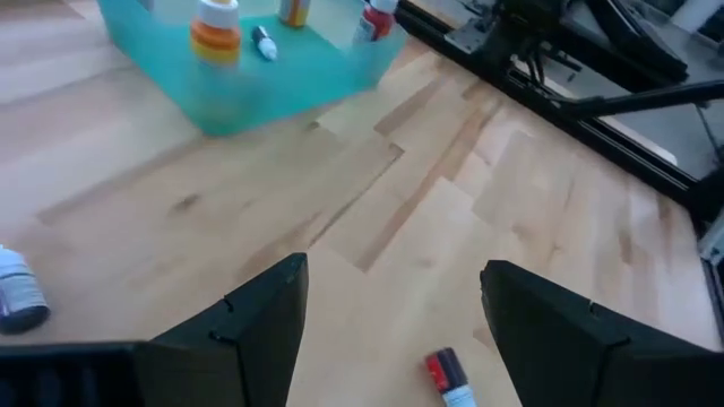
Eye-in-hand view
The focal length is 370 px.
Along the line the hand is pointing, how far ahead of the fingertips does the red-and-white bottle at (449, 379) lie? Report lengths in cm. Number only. 8
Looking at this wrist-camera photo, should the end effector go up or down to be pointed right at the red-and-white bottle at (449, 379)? down
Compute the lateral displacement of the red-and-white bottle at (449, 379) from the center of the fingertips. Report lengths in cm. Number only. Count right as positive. 4
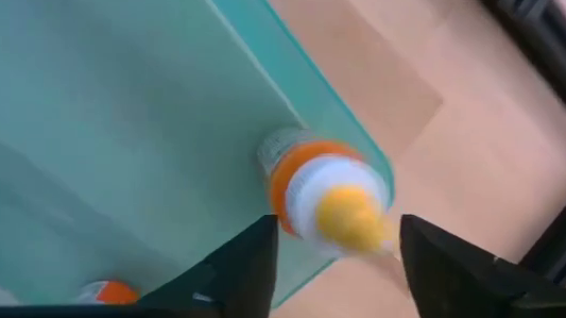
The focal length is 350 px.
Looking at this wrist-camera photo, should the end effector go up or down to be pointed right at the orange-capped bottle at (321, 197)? up
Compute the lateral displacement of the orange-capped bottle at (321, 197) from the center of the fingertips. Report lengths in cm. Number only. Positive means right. -1
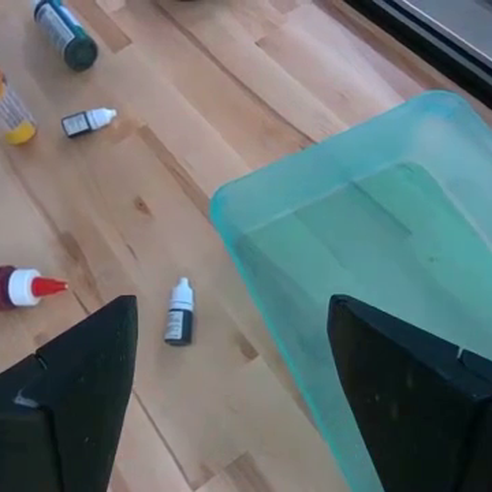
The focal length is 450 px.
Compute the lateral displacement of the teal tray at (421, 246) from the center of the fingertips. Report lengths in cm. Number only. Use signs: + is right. 15
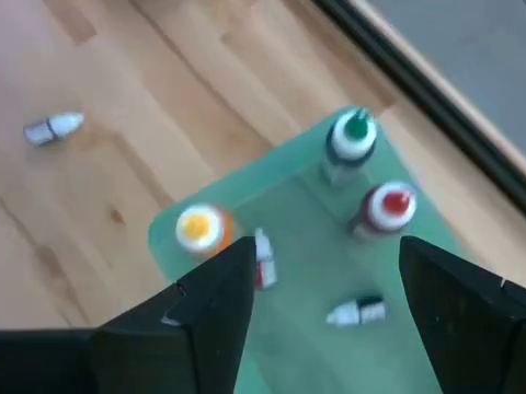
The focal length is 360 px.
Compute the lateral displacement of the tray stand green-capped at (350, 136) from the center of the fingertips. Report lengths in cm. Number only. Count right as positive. 2
